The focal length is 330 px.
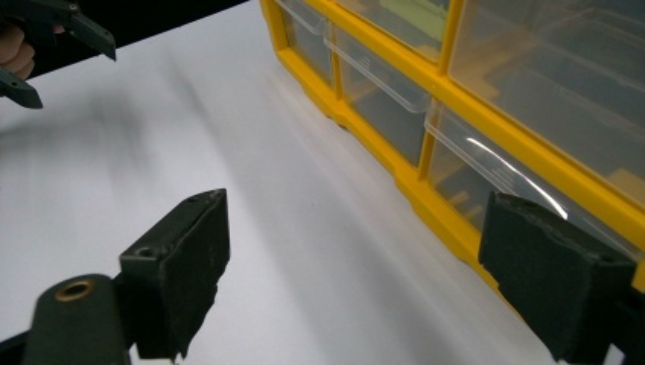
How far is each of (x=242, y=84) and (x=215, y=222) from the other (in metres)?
0.352

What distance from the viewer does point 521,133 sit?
0.152 meters

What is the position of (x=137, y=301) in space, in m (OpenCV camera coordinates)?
(-0.036, 0.024, 0.065)

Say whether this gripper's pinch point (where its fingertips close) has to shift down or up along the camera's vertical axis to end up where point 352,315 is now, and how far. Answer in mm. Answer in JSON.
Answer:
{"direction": "down", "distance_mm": 85}

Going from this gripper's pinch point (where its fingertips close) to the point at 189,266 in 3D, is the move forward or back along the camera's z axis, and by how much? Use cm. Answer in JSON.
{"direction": "back", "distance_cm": 3.9}

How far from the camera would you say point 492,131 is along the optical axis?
162mm

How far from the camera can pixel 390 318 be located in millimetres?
223

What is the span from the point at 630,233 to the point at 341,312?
16.4cm

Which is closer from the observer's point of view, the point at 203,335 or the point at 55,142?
the point at 203,335

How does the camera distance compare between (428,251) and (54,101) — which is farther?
(54,101)

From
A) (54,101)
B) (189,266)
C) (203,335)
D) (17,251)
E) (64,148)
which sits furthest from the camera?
(54,101)

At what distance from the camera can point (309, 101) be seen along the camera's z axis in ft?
1.223

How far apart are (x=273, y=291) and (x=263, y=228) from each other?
0.180ft

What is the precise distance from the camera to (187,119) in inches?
14.92

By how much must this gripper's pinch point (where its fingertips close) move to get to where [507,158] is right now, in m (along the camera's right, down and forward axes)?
(0.081, -0.018, 0.048)

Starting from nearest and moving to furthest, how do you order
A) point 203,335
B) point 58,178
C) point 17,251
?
point 203,335
point 17,251
point 58,178

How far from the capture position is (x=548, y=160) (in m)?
0.142

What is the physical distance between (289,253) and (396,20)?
18.0 centimetres

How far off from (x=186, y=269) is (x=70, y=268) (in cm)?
28.0

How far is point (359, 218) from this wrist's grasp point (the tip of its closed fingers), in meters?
0.165

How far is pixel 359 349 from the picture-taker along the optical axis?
215mm

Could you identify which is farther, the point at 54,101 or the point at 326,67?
the point at 54,101

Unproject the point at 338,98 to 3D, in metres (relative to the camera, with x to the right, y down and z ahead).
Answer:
(0.016, -0.083, 0.327)

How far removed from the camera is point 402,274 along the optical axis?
24.1 cm

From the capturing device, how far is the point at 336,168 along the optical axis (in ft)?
1.014

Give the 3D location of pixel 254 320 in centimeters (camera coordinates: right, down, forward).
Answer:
(-4.8, 9.8, 23.4)

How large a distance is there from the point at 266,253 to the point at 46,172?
276 millimetres
